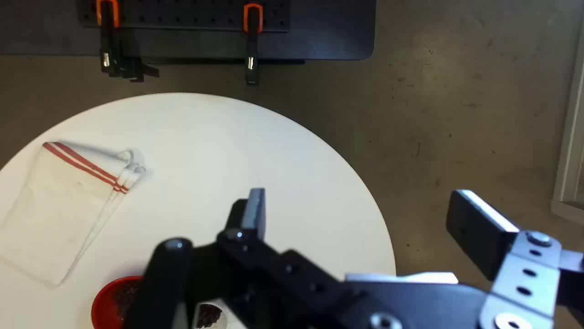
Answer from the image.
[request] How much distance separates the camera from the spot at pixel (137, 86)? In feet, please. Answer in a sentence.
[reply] The depth of the spot at pixel (137, 86) is 4.2 ft.
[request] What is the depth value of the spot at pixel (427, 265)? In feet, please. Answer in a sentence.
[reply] The camera sees the spot at pixel (427, 265) at a depth of 4.9 ft.
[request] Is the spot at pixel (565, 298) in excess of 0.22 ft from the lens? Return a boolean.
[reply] true
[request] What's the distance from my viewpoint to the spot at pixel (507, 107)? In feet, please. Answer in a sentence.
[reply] From where the picture was taken, the spot at pixel (507, 107) is about 4.6 ft away.
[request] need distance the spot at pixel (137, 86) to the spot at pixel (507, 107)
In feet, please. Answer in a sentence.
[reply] The distance of the spot at pixel (137, 86) from the spot at pixel (507, 107) is about 4.9 ft.
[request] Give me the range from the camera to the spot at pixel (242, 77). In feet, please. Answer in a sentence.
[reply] The spot at pixel (242, 77) appears at a camera distance of 4.3 ft.
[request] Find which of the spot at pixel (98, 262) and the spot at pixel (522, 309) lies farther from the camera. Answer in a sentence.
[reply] Out of the spot at pixel (98, 262) and the spot at pixel (522, 309), the one further from the camera is the spot at pixel (98, 262).
